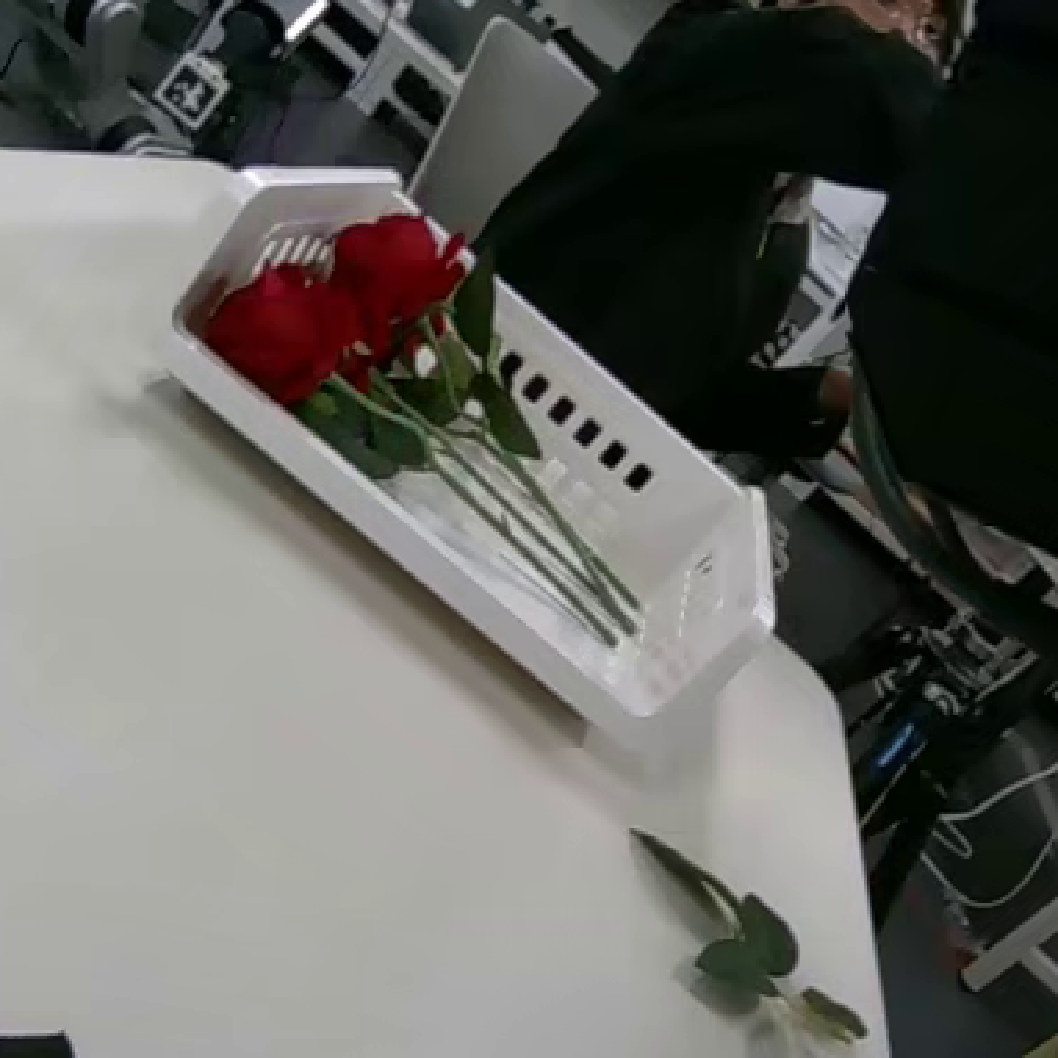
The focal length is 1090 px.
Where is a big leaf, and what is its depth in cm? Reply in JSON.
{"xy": [760, 929], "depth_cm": 56.5}
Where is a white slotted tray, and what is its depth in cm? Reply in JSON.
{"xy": [702, 566], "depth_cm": 74.4}
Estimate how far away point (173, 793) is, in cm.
37.9
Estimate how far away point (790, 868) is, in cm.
66.4
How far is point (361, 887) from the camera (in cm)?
40.7
